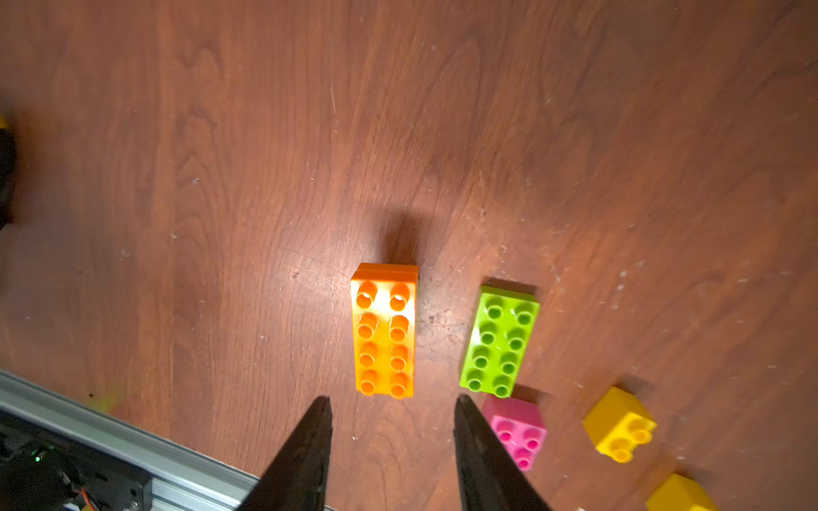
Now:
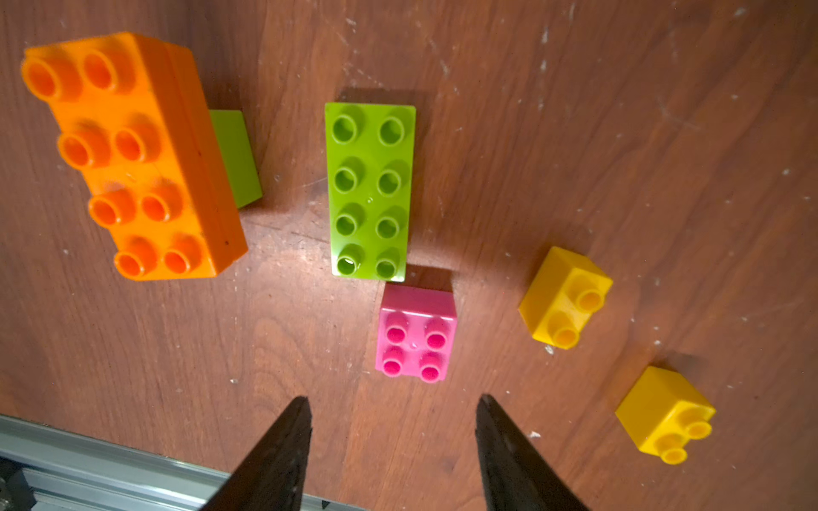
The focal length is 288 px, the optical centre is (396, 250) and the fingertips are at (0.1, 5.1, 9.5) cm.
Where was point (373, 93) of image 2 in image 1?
[508, 284]
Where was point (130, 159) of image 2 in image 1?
[394, 340]
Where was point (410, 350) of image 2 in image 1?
[510, 445]
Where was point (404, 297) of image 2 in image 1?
[508, 407]
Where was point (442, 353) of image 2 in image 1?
[532, 451]
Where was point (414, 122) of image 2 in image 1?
[537, 311]
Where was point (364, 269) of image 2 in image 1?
[485, 387]
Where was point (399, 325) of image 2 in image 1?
[508, 430]
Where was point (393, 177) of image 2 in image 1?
[520, 342]
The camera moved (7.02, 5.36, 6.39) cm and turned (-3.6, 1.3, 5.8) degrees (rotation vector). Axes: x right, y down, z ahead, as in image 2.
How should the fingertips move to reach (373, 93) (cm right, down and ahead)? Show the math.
In image 1: (508, 284)
Lens distortion: small, but non-square pixels can throw off triangulation
Depth by eye: about 10.3 cm
Right of the camera: about -0.8 cm
Down from the camera: about -5.3 cm
From the fingertips = (right, down, depth) - fingertips = (-0.8, -5.3, 10.3) - (0.1, 5.1, 9.5) = (-0.9, -10.4, 0.8) cm
Between the fingers? no
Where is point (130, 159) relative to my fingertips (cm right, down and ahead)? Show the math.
In image 1: (394, 340)
Lens distortion: small
Without the rotation = (394, 340) rotated by (3.6, -1.3, -5.8) degrees = (396, 321)
Shift in x = 396 - 130 = 266 px
Pixels from centre = 396 - 396 = 0 px
Depth = (focal length * move right - pixels from centre * move ahead) / shift = (288 * 7.02 - 0 * 6.39) / 266 = (2021.76 - 0) / 266 = 2021.76 / 266 = 7.6 cm
Right of the camera = (x - centre x) * depth / focal length = (130 - 396) * 7.6 / 288 = -7.0 cm
Down from the camera = (y - centre y) * depth / focal length = (159 - 250) * 7.6 / 288 = -2.4 cm
From the fingertips = (right, down, depth) - fingertips = (-7.0, -2.4, 7.6) - (0.1, 5.1, 9.5) = (-7.1, -7.5, -1.9) cm
Between the fingers? no
